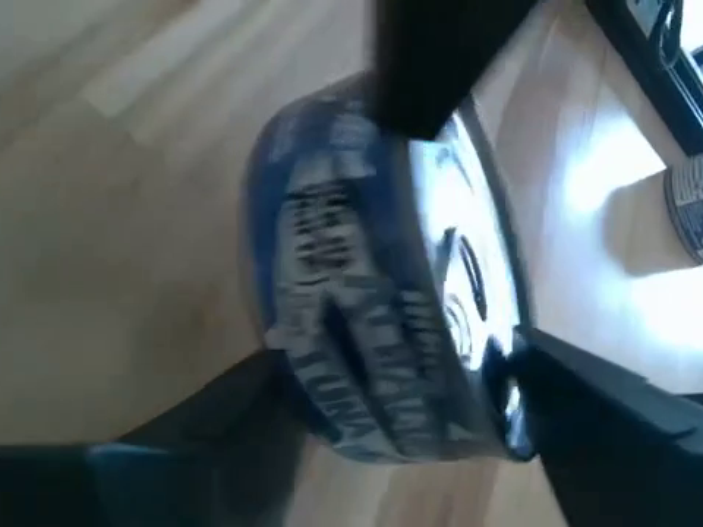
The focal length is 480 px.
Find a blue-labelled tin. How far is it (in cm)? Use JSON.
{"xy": [396, 314], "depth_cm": 6.7}
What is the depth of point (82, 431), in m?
0.10
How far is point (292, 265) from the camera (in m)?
0.07
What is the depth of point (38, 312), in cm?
9.9
